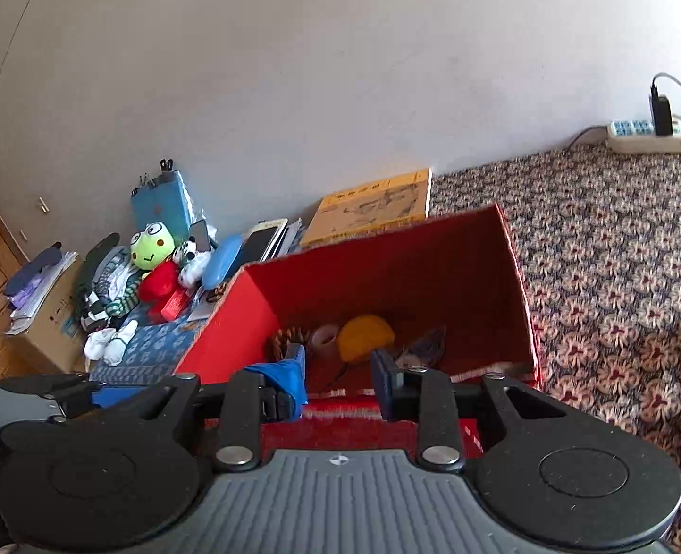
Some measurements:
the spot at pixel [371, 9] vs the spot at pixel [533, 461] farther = the spot at pixel [371, 9]
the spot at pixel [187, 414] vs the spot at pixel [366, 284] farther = the spot at pixel [366, 284]
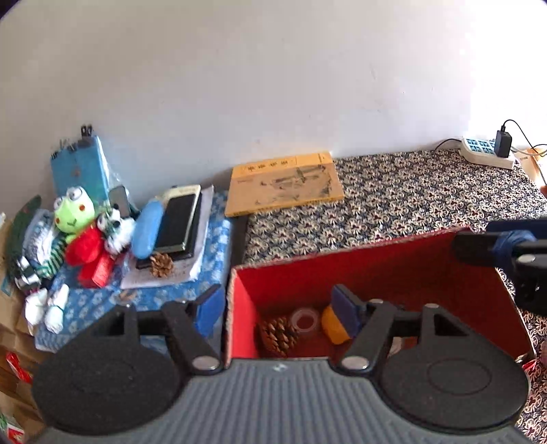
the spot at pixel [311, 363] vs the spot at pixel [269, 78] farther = the spot at pixel [269, 78]
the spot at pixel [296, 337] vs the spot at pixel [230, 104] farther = the spot at pixel [230, 104]
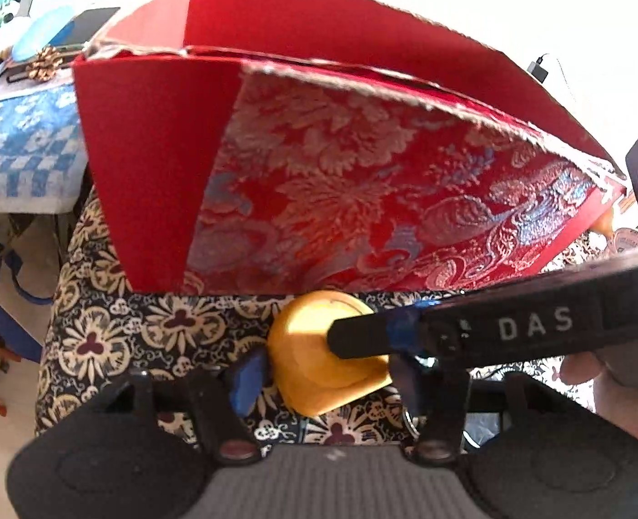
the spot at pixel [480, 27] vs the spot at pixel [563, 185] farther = the spot at pixel [480, 27]
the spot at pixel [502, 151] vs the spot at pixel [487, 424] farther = the spot at pixel [487, 424]
